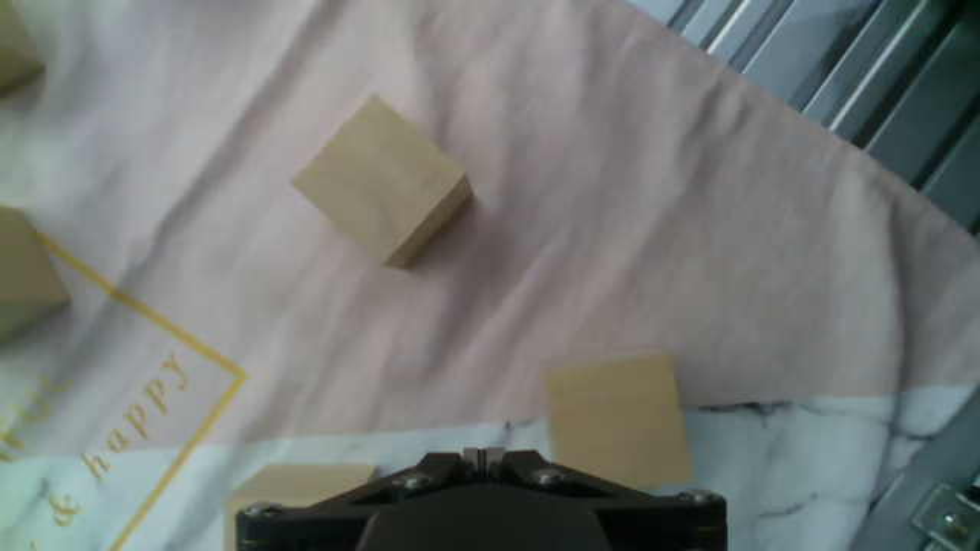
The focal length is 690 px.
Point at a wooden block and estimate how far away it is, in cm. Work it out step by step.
Position in the image: (383, 182)
Edge pixels: (333, 136), (435, 231)
Size in the image = √((435 − 333)² + (231 − 136)²) = 139 px
Actual size ≈ 6.8 cm
Distance = focal length × actual size / size in the image = 690 × 6.8 / 139 = 33.8 cm
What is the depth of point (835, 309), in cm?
37.8
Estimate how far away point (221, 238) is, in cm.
38.4
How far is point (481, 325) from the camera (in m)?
0.381
